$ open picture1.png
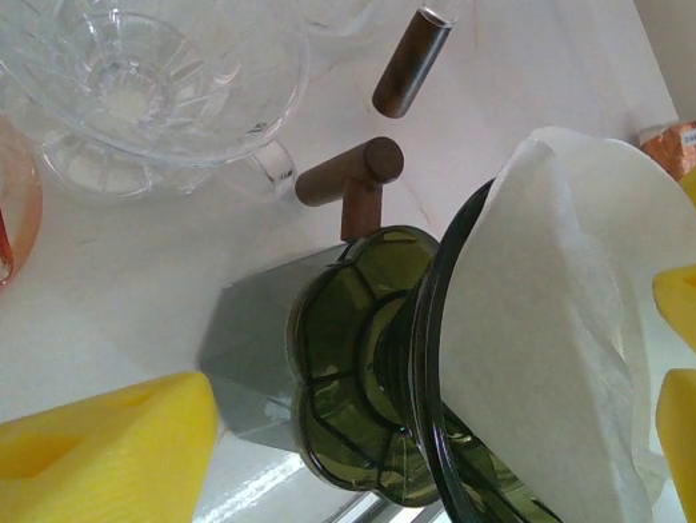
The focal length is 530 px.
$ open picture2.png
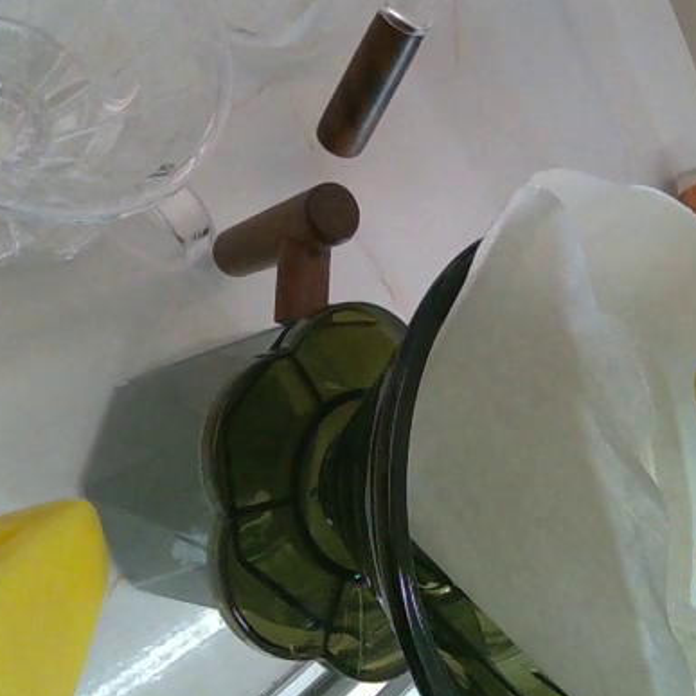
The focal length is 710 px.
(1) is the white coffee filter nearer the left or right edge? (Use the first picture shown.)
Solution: Right
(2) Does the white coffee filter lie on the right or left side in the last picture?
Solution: Right
